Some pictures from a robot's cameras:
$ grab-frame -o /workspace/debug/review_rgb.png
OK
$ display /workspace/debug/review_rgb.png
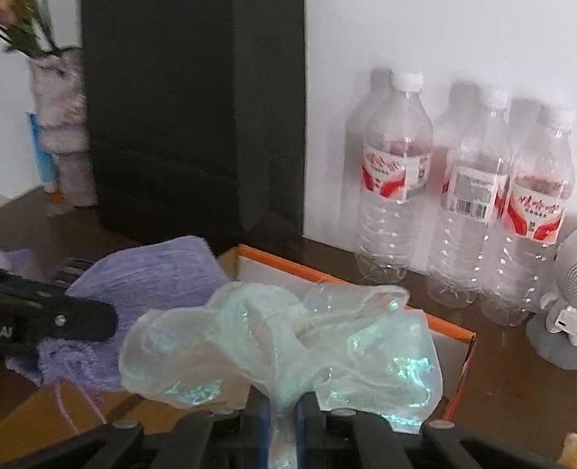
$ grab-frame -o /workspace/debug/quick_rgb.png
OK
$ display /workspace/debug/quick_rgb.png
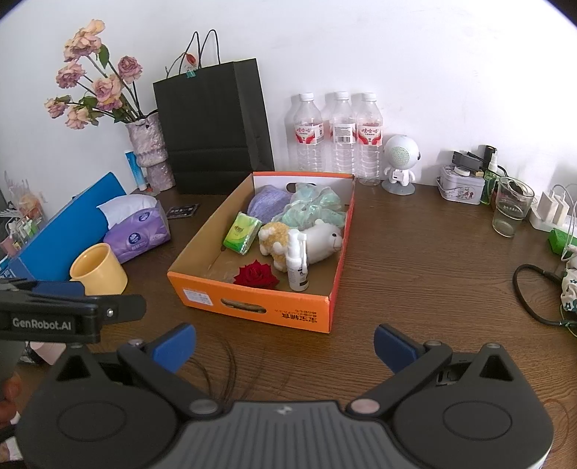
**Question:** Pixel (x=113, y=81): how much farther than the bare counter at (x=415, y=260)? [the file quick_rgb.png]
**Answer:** 0.071 m

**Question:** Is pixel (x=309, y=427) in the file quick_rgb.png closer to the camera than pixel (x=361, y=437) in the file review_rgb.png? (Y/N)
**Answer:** Y

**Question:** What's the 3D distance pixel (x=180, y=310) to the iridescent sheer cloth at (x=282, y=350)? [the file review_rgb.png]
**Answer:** 0.037 m

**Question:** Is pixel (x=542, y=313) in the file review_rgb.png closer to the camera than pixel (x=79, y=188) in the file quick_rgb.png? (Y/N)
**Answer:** Y

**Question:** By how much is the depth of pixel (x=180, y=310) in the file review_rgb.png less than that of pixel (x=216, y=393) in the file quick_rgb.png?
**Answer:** 0.141 m

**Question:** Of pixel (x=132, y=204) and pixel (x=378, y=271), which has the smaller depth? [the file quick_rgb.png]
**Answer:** Pixel (x=378, y=271)

